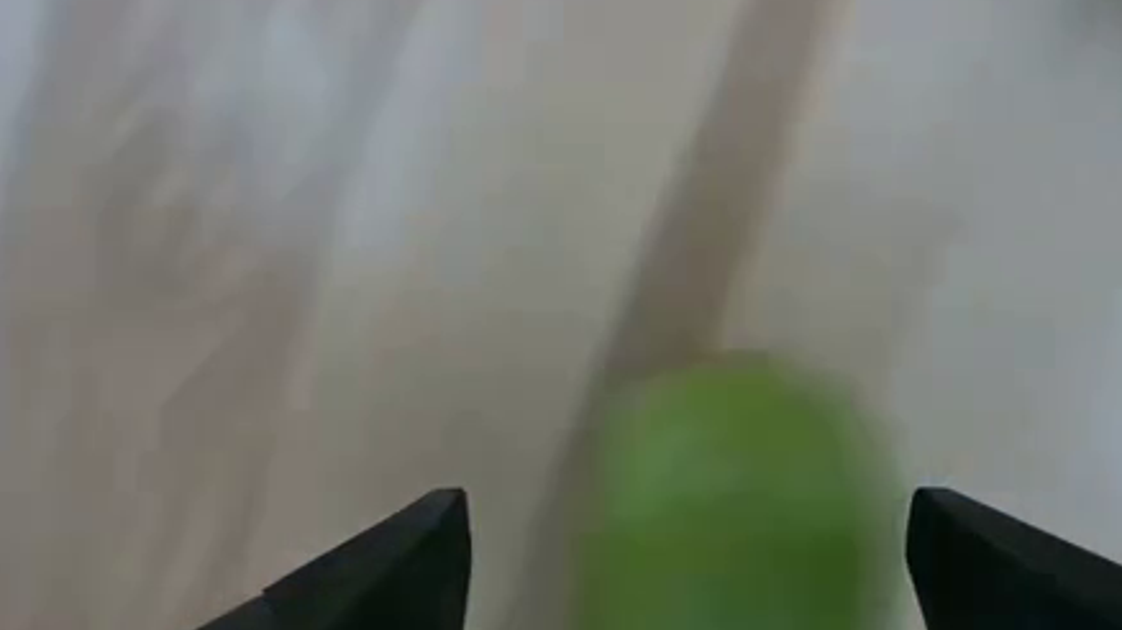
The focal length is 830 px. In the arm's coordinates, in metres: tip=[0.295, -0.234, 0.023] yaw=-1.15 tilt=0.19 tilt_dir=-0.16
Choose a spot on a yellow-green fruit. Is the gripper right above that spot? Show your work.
Yellow-green fruit: pixel (733, 582)
Spot straight below the gripper: (658, 474)
Gap right in the image ≈ 0.013 m
Gap up in the image ≈ -0.019 m
Image right, in the arm's axes = (cos(yaw), sin(yaw)) = (cos(-1.15), sin(-1.15)) = (0.408, -0.913)
Image up, in the arm's axes = (-sin(yaw), cos(yaw)) = (0.913, 0.408)
Move = gap right × image right + gap up × image up = 0.013 × (0.408, -0.913) + (-0.019) × (0.913, 0.408) = (-0.012, -0.020) m
Target = tip + move = (0.295, -0.234) + (-0.012, -0.020) = (0.283, -0.254) m
Length of the move = √((-0.012)² + (-0.020)²) = 0.023 m
Lined up (within 0.02 m)? 0.023 ≥ 0.02, so no
